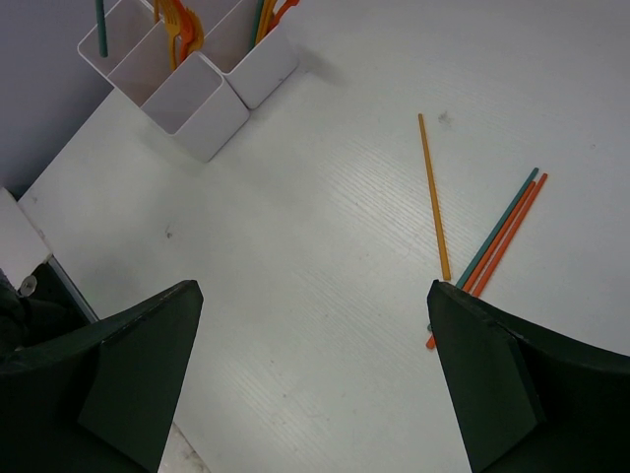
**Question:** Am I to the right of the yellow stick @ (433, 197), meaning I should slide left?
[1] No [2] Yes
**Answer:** [1]

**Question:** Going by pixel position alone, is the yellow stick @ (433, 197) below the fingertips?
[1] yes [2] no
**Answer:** [2]

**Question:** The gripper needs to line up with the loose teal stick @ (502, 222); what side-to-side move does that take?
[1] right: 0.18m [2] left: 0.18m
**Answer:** [1]

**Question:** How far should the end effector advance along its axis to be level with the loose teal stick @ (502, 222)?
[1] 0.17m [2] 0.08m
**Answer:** [1]

